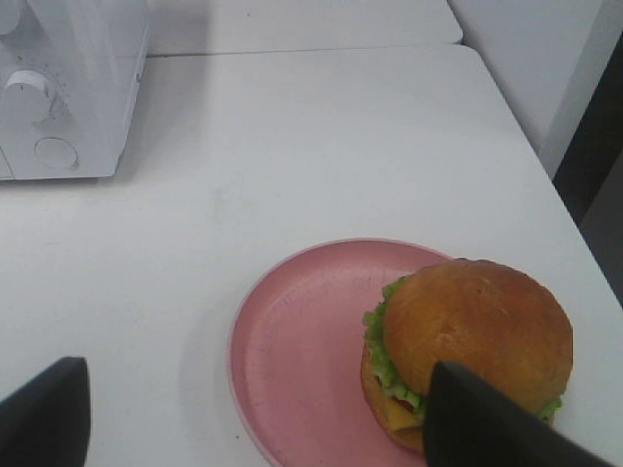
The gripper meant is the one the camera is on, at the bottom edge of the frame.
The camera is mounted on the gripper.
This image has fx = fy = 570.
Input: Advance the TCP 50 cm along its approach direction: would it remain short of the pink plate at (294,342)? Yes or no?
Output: no
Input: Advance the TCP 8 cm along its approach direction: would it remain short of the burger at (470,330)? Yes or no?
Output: yes
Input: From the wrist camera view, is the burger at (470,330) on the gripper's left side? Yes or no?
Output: no
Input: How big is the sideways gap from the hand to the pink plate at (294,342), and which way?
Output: 1.0 in right.
